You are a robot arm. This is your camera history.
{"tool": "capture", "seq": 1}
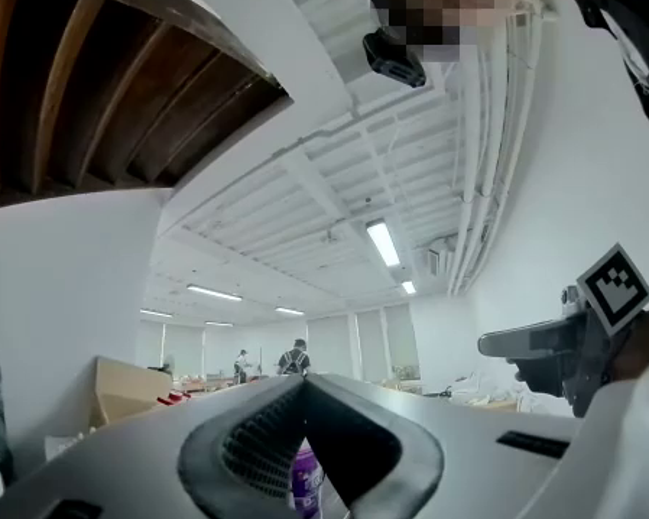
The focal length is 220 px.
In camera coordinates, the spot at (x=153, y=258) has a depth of 2.7 m.
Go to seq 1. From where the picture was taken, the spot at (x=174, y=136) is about 1.0 m away.
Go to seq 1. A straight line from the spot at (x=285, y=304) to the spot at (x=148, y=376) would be 4.0 m long.
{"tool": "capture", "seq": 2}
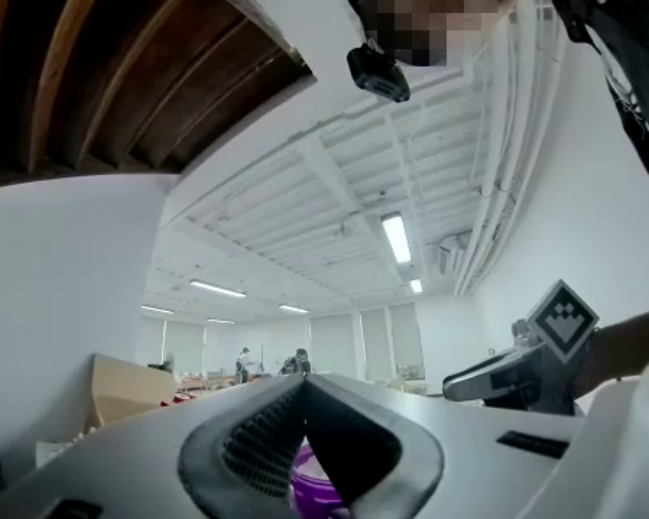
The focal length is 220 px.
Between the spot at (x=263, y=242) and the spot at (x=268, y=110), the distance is 2.0 m.
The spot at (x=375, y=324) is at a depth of 5.0 m.
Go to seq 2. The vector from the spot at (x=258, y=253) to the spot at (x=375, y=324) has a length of 3.3 m.
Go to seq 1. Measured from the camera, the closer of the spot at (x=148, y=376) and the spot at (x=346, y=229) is the spot at (x=148, y=376).
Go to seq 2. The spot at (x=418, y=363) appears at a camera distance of 4.5 m.
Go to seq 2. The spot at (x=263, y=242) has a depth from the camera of 2.8 m.
